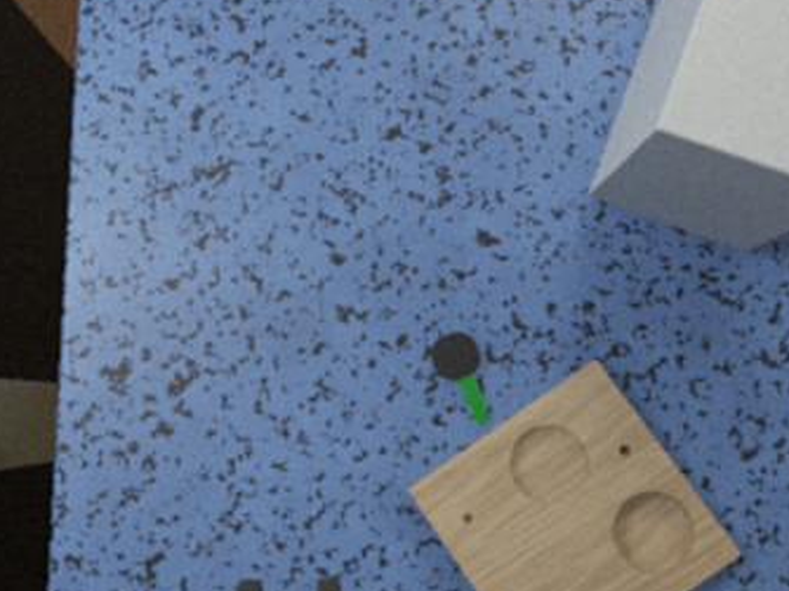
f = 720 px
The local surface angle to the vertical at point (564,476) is 90°.
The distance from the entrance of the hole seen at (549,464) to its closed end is 0.2 inches.
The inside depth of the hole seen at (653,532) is 0.3 inches.
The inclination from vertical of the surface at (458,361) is 90°.
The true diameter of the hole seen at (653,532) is 1.4 inches.
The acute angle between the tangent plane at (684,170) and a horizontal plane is 90°.
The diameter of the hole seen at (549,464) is 1.4 inches.
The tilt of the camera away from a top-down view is 9°.
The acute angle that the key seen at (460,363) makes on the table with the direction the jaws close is 70°.
